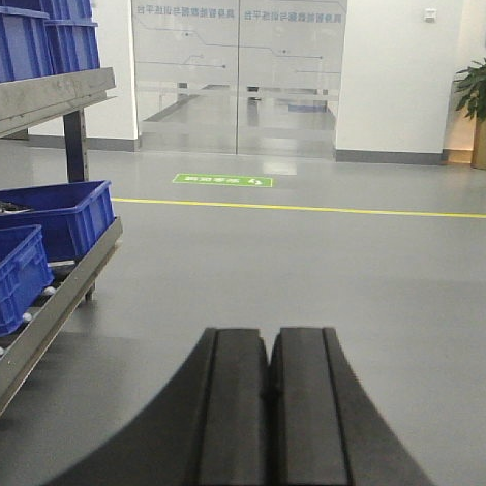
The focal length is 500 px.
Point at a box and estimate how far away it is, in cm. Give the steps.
Location: (72, 41)
Edges: (71, 21), (75, 71)
Size in the image = √((75 − 71)² + (71 − 21)²) = 50 px
Real size ≈ 13.8 cm
Distance = focal length × real size / size in the image = 500 × 13.8 / 50 = 138.0 cm
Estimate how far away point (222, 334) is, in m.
0.129
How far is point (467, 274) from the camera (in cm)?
240.3
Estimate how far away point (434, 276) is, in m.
2.365
